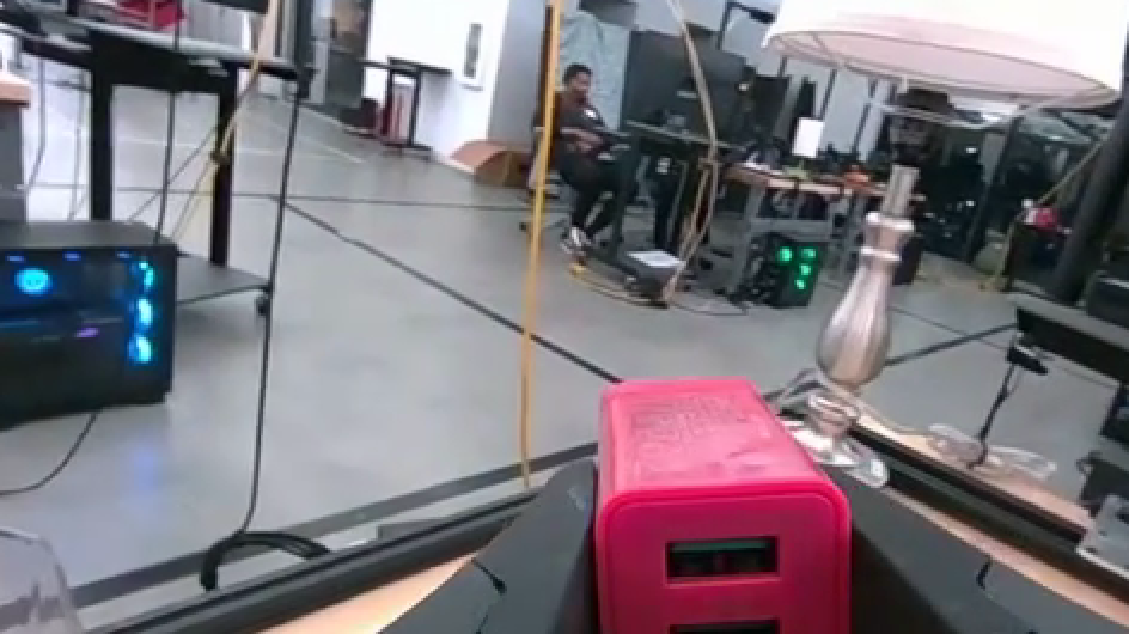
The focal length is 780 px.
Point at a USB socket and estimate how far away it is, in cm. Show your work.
Location: (735, 558)
Endpoints: (667, 561), (775, 555)
Span in the image = sqrt((775 - 667)**2 + (561 - 555)**2) = 108 px
True span ~ 1.1 cm
Distance from the camera = focal length * true span / span in the image = 780 * 1.1 / 108 = 7.9 cm
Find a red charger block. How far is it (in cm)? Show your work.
Location: (725, 513)
Endpoints: (599, 577), (847, 577)
Span in the image = 847 - 599 = 248 px
True span ~ 2.7 cm
Distance from the camera = focal length * true span / span in the image = 780 * 2.7 / 248 = 8.5 cm
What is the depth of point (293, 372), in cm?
261.3
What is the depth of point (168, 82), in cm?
252.1
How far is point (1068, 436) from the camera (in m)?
3.404
